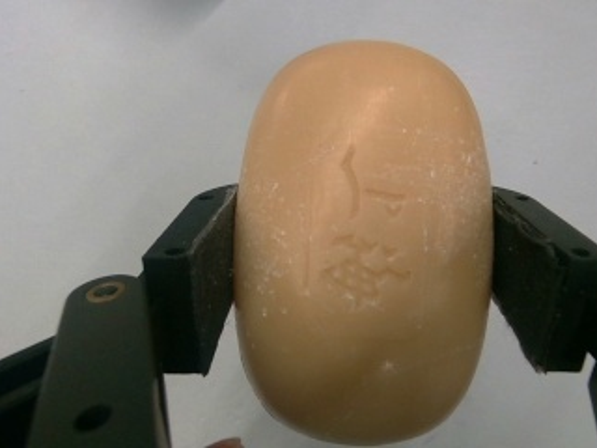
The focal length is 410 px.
**How much further from the lens than the point at [319, 376] is the point at [73, 77] (mm)?**
130 millimeters

**How much further from the lens than the point at [465, 191] is the point at [316, 36] (mm)?**
119 millimeters

**How much further from the lens than the point at [590, 277] is the point at [347, 19] (mm)?**
133 millimeters

**Report the depth value at the point at [112, 213]. In mm, please.**
192 millimeters

